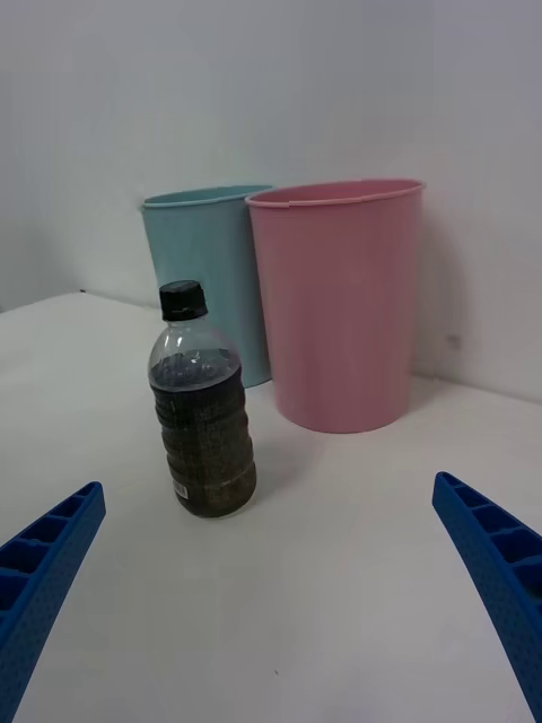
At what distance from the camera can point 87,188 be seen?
33.27 inches

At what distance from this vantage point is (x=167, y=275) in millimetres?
493

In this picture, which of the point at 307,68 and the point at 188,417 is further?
the point at 307,68

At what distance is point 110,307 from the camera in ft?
2.97

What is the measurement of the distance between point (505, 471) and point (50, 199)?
1.00m

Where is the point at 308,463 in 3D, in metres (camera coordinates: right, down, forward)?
(0.039, 0.091, 0.408)

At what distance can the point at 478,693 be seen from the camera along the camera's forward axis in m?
0.23

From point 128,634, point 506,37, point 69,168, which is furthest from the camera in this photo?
point 69,168

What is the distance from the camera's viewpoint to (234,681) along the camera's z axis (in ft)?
0.80

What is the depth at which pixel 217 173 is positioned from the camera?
2.017ft

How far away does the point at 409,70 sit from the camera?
16.13 inches

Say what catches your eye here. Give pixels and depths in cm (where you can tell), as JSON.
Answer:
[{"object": "small clear PET bottle", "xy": [203, 414]}, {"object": "light blue bin", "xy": [215, 267], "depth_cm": 47.1}, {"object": "pink bin", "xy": [339, 302], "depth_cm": 38.2}]

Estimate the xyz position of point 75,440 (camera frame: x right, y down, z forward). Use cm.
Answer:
(-20.7, 8.1, 47.9)

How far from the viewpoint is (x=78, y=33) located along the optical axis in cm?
68.5

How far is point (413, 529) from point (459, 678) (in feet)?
0.34

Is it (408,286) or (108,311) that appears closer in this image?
(408,286)

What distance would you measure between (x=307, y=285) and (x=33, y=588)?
0.32 meters

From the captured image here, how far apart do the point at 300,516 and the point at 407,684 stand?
135mm
